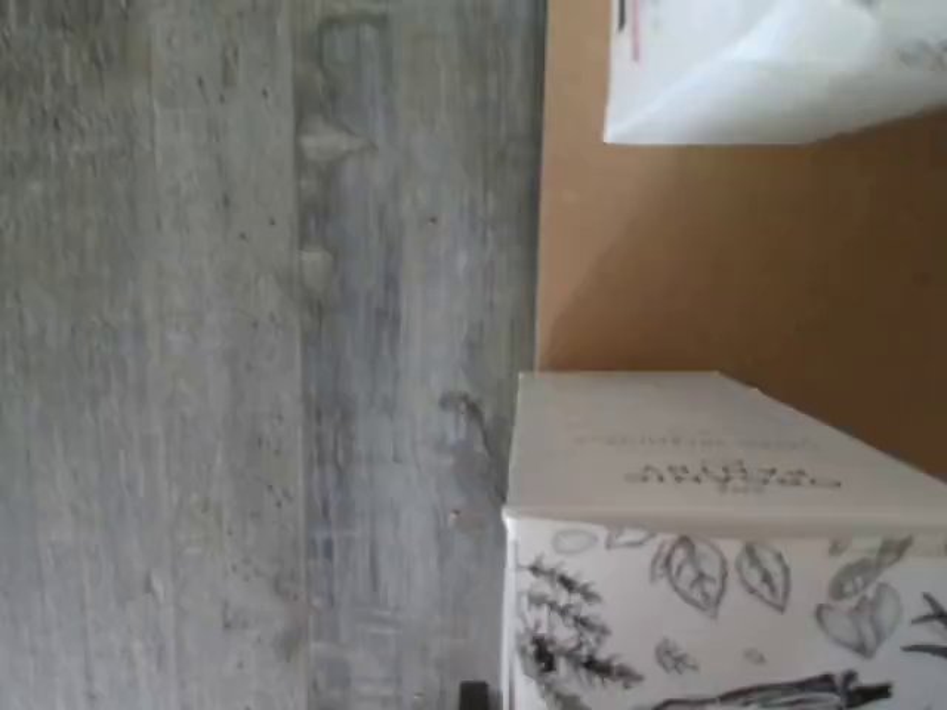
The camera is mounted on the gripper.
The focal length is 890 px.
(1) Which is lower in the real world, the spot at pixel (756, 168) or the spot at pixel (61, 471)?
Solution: The spot at pixel (61, 471).
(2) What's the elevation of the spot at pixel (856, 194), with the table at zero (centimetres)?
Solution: 7.6 centimetres.
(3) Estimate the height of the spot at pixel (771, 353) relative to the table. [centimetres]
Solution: 7.5 centimetres.
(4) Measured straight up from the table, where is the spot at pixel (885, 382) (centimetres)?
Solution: 7.7 centimetres.
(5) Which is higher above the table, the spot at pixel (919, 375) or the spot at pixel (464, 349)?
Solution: The spot at pixel (919, 375).
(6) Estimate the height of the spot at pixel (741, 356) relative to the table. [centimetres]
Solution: 7.4 centimetres.
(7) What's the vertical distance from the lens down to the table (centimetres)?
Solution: 36.5 centimetres.
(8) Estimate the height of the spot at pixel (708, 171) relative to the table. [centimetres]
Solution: 7.3 centimetres.
